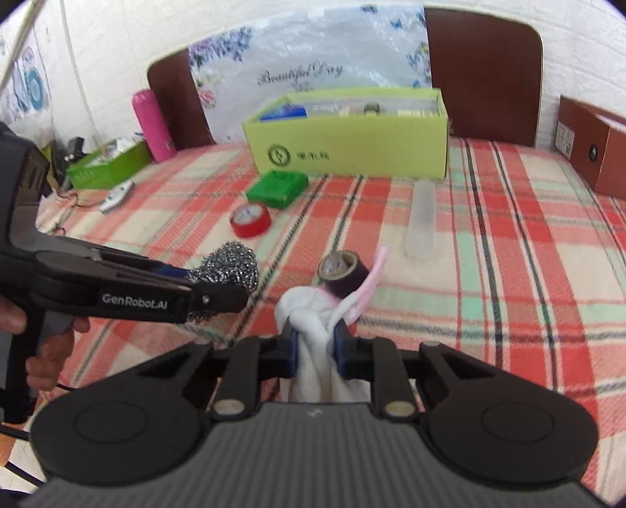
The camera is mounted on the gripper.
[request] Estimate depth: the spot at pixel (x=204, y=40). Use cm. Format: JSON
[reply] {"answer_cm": 46.2}
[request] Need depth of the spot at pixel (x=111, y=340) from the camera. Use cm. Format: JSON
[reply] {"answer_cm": 23.5}
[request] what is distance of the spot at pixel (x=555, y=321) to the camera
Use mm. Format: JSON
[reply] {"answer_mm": 178}
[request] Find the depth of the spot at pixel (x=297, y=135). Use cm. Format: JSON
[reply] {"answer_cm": 36.7}
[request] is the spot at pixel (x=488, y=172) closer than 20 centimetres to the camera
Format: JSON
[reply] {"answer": false}
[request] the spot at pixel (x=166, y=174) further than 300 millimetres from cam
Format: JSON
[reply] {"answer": true}
